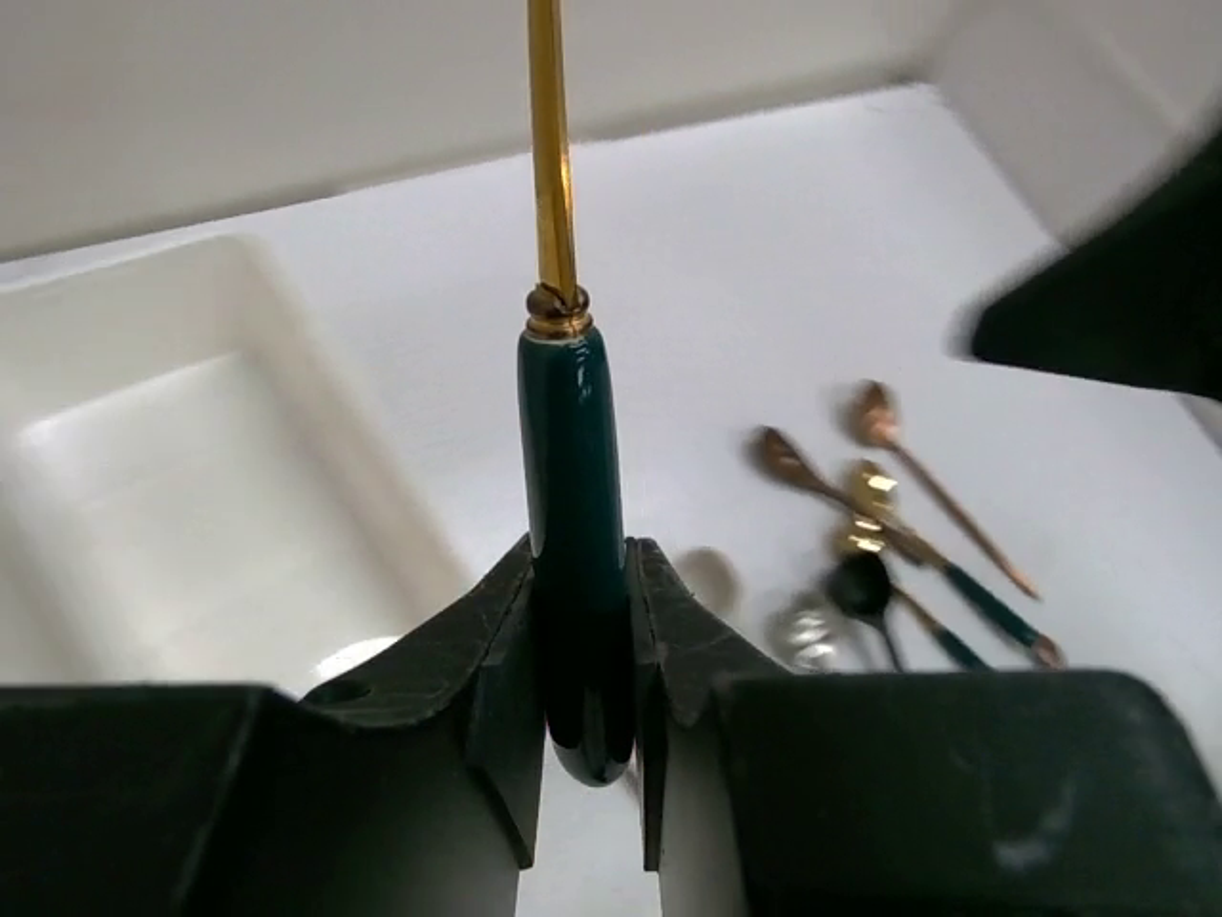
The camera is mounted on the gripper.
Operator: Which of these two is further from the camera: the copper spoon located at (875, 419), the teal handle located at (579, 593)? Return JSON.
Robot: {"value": "copper spoon"}
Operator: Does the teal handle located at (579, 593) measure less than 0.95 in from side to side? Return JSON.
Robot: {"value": true}
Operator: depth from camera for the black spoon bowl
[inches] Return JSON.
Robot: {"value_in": 19.5}
